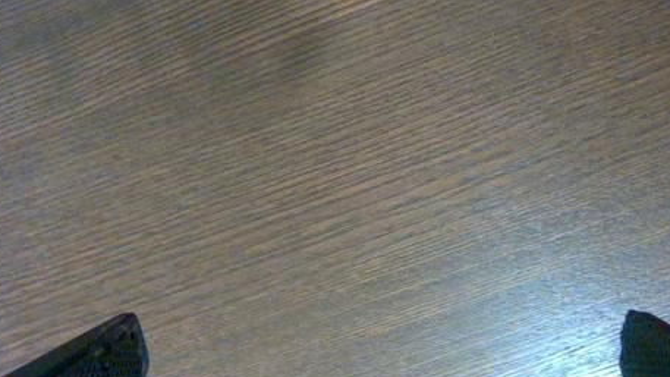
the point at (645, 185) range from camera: 20 centimetres.
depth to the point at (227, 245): 22 centimetres.
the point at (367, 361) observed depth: 22 centimetres.
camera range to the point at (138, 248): 22 centimetres.
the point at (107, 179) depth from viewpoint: 22 centimetres.
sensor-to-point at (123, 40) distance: 22 centimetres.
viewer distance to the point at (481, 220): 21 centimetres.
